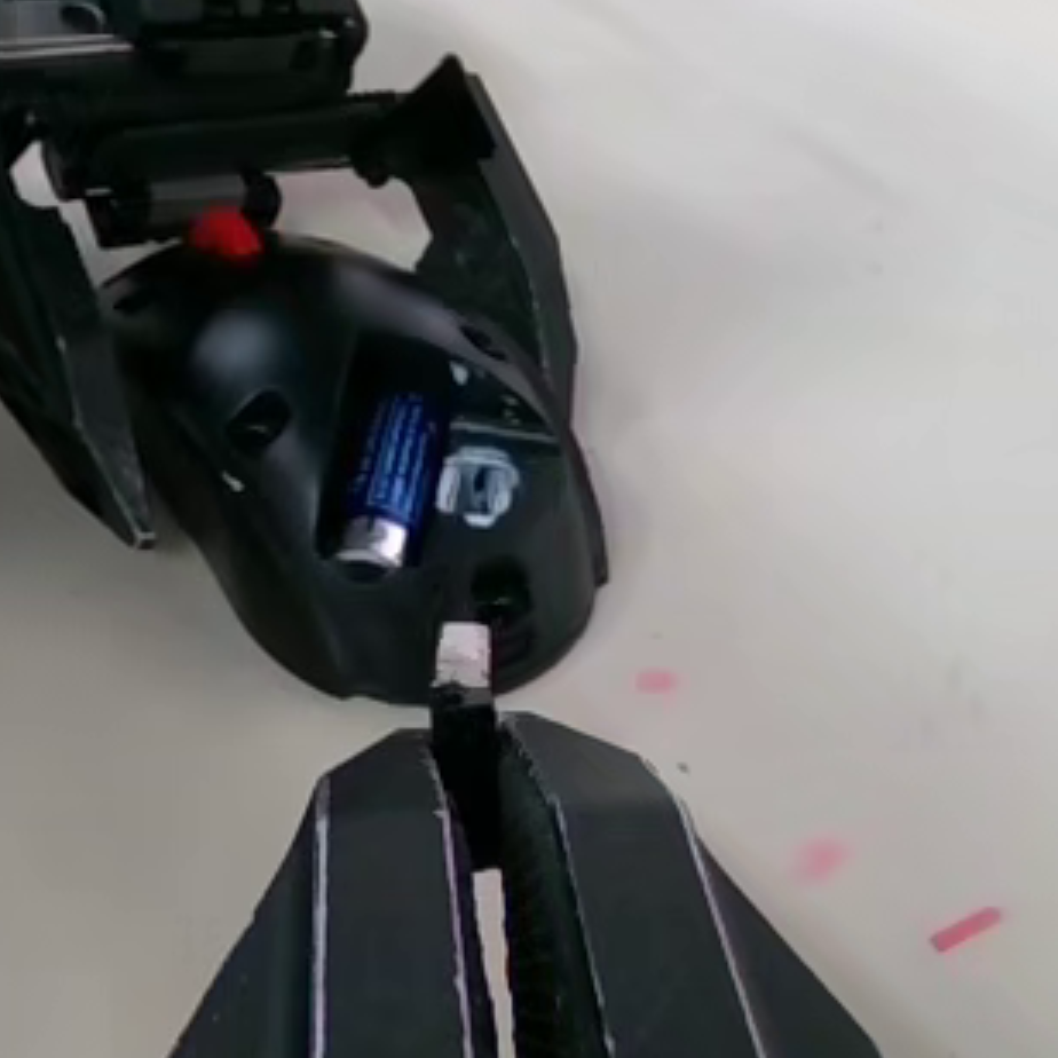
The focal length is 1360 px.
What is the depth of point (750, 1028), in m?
0.065
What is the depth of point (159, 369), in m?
0.206
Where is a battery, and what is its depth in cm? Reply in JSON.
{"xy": [396, 468], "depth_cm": 19.3}
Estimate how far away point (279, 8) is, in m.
0.212
